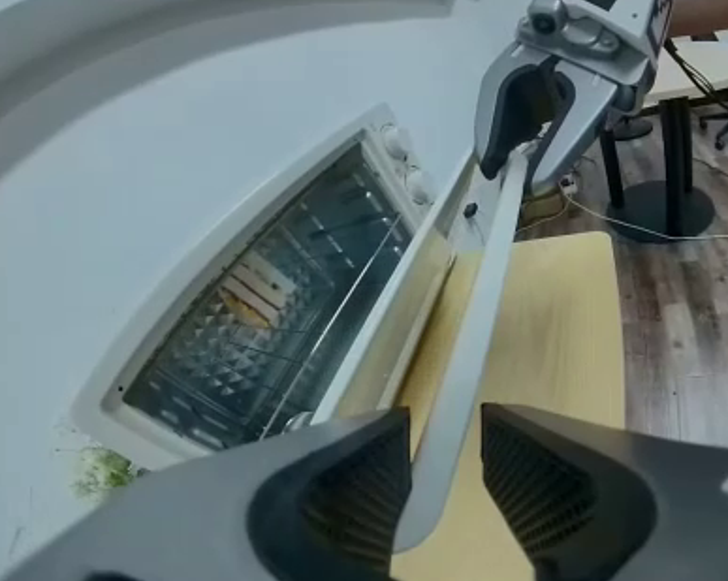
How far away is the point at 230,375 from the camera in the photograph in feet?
1.41

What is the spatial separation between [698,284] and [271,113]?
152.4cm

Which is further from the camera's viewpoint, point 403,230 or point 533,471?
point 403,230

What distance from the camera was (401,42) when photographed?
96.5 centimetres

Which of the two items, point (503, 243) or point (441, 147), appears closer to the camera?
point (503, 243)

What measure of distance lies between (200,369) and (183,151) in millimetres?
401

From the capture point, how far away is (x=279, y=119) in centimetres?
63.0

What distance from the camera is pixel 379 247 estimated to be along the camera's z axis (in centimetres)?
42.9

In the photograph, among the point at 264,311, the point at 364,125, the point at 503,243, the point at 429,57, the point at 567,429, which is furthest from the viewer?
the point at 429,57

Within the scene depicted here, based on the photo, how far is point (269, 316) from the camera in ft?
1.16

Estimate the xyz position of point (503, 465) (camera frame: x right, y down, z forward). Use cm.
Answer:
(5.0, 6.9, 9.1)

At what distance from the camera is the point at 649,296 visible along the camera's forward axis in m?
0.74

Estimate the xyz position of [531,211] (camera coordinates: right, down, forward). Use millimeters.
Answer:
(986, -478, 1458)

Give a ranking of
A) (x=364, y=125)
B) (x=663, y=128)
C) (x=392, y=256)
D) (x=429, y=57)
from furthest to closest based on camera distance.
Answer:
(x=429, y=57), (x=663, y=128), (x=392, y=256), (x=364, y=125)

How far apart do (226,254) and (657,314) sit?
4.085ft

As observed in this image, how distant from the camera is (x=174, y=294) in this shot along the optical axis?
174 mm

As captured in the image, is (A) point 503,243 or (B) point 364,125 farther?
(B) point 364,125

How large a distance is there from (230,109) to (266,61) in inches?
7.26

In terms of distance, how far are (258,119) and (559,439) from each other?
2.461ft

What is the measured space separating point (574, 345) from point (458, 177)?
8.28 inches

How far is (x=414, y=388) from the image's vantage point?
338mm

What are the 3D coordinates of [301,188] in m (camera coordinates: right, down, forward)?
(-0.057, -0.089, 0.249)

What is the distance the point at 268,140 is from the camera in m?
0.61
